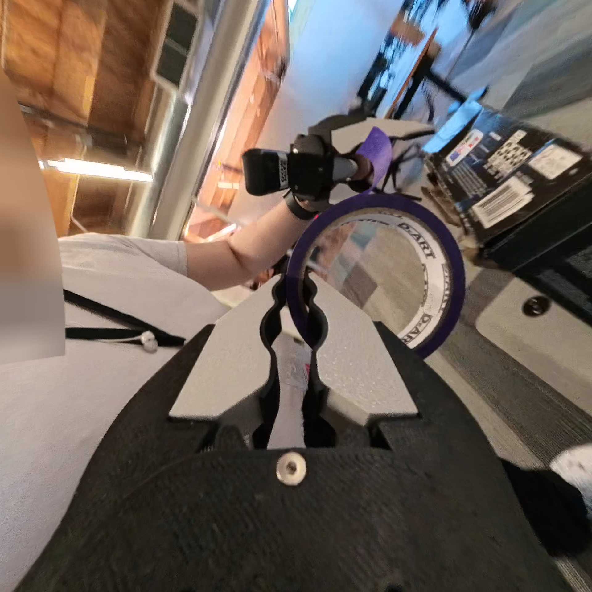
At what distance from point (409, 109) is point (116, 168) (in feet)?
14.15

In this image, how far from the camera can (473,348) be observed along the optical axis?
1.19 m

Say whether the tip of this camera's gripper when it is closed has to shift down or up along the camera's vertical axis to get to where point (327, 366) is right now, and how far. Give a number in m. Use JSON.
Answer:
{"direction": "down", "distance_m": 0.035}

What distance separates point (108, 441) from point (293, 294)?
9.1 centimetres

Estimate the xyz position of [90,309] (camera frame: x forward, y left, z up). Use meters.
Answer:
(0.248, 0.205, -0.014)

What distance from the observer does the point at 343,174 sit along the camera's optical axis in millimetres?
306

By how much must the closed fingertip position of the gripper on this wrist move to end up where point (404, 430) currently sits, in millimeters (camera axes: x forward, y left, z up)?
(-93, -28, -46)

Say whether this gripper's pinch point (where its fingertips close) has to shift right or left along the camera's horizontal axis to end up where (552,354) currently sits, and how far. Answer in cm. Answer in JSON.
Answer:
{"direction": "right", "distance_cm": 32.7}

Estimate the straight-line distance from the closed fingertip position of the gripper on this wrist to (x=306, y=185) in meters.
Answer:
0.20

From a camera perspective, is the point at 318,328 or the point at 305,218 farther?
the point at 305,218

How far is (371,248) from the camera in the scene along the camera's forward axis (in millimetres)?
2922

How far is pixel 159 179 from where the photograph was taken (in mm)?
2876

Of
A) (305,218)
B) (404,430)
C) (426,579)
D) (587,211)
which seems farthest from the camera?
(305,218)

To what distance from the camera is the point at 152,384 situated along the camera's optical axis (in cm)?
7.2

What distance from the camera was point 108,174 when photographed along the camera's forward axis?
1.99 meters

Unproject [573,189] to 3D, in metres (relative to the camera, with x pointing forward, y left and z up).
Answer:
(0.118, -0.132, 0.051)

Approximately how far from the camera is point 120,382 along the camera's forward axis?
211 mm

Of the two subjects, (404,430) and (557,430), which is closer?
(404,430)

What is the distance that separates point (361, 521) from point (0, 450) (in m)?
0.23

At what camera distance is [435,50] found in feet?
13.28

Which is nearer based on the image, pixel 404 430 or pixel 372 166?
pixel 404 430

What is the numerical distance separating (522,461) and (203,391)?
1.23m

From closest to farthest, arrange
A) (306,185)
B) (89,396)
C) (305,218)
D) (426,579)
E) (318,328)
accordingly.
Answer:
1. (426,579)
2. (318,328)
3. (89,396)
4. (306,185)
5. (305,218)

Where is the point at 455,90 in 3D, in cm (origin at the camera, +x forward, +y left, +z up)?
(231.2, -148.8, 191.0)

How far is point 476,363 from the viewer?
3.721 ft

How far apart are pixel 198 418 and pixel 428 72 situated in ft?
10.72

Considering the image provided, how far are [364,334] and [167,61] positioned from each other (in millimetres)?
3423
